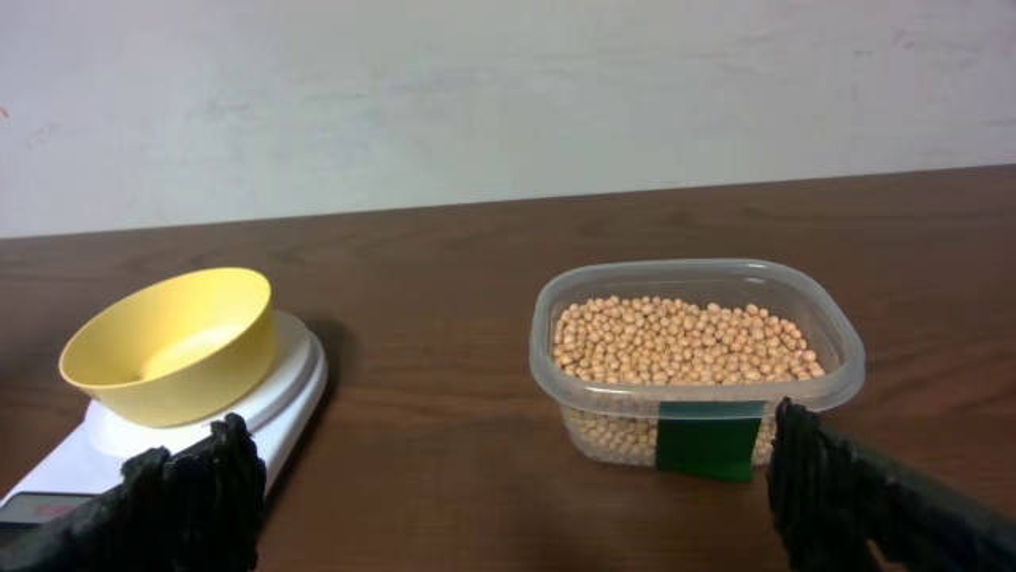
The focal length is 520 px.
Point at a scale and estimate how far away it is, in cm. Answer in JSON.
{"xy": [75, 474], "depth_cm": 30.7}
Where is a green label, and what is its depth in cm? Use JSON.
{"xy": [704, 445], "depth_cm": 25.3}
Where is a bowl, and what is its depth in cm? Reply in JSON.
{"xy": [156, 378], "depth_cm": 26.8}
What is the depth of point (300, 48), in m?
0.553
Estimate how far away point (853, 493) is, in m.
0.074
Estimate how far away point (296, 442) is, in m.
0.334
